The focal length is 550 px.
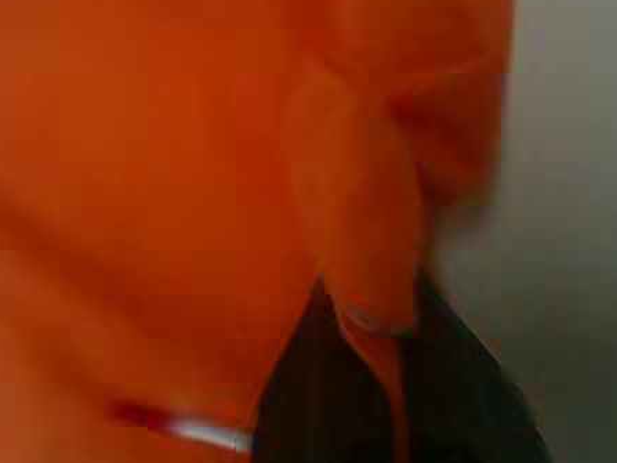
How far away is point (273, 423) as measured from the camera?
0.201 feet

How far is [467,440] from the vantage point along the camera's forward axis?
58 millimetres

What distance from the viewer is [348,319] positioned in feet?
0.218

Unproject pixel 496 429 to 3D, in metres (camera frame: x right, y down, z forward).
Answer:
(0.020, 0.021, 0.058)

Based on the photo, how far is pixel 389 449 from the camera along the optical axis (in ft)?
0.199

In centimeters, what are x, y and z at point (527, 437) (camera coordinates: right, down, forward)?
(2.4, 2.2, 5.8)

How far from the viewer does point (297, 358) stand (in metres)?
0.065

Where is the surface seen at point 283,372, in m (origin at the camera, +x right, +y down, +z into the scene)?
(-0.003, 0.017, 0.066)

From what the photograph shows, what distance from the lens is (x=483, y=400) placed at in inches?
2.37

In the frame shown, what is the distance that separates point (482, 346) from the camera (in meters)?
0.066

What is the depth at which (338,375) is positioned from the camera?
6.3 centimetres

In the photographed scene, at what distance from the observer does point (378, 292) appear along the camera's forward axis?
0.221 ft
